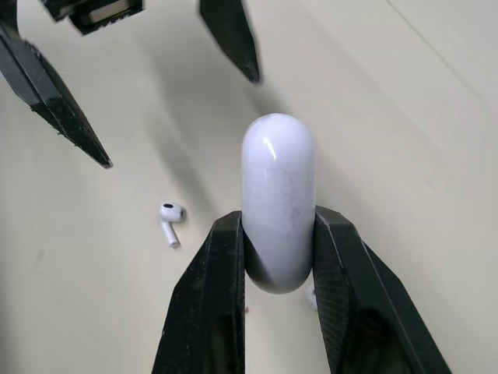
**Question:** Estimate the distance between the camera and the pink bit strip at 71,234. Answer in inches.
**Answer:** I don't see any pink bit strip in this image.

